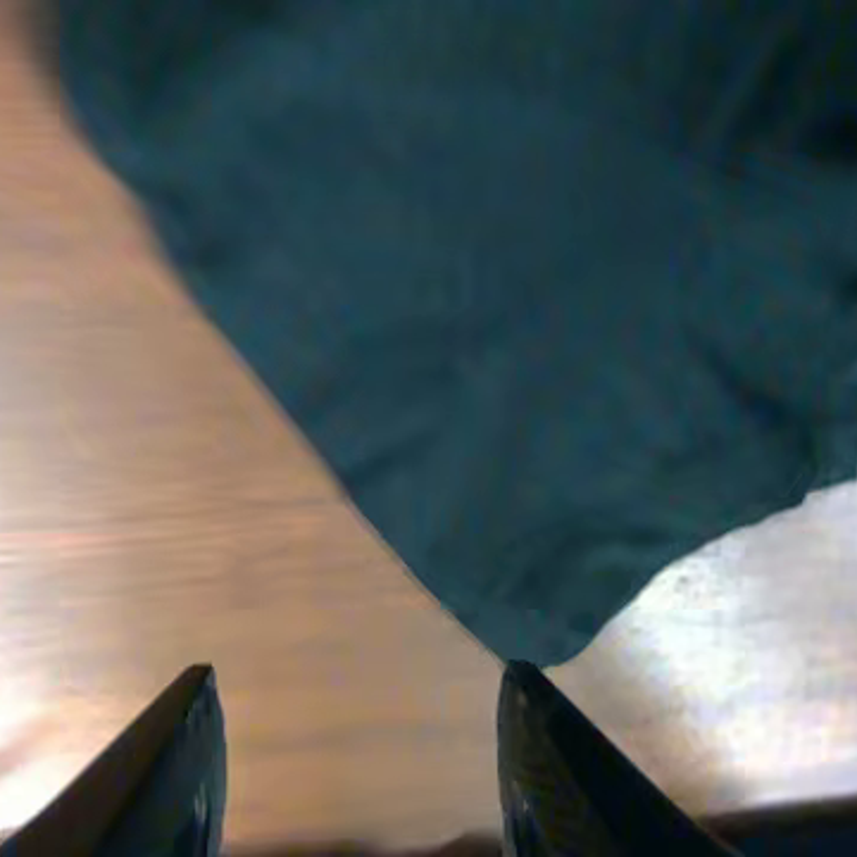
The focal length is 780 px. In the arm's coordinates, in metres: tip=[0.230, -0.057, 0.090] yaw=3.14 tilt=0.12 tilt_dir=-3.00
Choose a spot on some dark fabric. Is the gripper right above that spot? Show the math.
Dark fabric: at (536, 215)
Where the gripper would land: (313, 389)
Gap right in the picture ≈ 0.051 m
Gap up in the picture ≈ 0.041 m
Picture right, in the arm's axes = (cos(yaw), sin(yaw)) = (cos(3.14), sin(3.14)) = (-1.000, 0.002)
Picture up, in the arm's axes = (-sin(yaw), cos(yaw)) = (-0.002, -1.000)
Move = gap right * picture right + gap up * picture up = 0.051 * (-1.000, 0.002) + 0.041 * (-0.002, -1.000) = (-0.051, -0.041) m
Target = tip + move = (0.230, -0.057) + (-0.051, -0.041) = (0.179, -0.098) m
Distance to move = sqrt((-0.051)^2 + (-0.041)^2) = 0.065 m
Lined up (within 0.02 m)? 0.065 >= 0.02, so no
